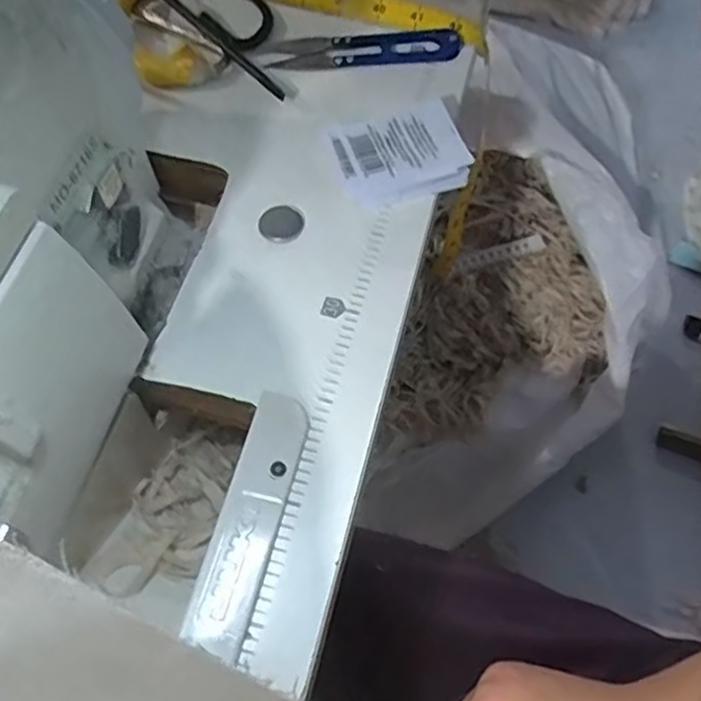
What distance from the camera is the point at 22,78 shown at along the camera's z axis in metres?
0.247

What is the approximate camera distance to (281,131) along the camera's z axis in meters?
0.385

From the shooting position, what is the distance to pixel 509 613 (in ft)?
1.417

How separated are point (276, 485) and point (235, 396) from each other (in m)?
0.048

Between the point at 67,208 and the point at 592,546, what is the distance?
0.959 metres

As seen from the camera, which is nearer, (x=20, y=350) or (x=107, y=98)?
(x=20, y=350)

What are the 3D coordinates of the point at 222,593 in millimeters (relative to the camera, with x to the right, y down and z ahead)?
(-50, 95, 269)

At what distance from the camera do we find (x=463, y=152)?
0.358 m

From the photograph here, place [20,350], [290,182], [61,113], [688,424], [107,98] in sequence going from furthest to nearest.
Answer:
[688,424] → [290,182] → [107,98] → [61,113] → [20,350]

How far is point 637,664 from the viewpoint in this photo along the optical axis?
40.1 cm

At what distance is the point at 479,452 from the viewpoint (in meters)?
0.788

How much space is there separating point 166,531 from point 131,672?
0.136 metres

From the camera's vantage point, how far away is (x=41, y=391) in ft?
0.827

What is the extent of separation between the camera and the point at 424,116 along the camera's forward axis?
37.2cm

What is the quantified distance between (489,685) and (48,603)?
0.685 feet

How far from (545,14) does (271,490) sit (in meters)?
1.565

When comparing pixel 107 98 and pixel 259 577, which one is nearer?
pixel 259 577

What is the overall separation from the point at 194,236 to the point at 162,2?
18.4cm

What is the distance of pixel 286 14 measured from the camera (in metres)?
0.446

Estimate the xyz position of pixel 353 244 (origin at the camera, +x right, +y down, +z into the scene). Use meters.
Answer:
(0.002, -0.054, 0.353)

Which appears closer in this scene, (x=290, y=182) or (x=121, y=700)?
(x=121, y=700)

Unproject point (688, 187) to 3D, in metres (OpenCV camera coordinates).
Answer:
(0.679, -0.326, 1.365)

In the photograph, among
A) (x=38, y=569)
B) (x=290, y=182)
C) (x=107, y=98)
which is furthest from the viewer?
(x=290, y=182)
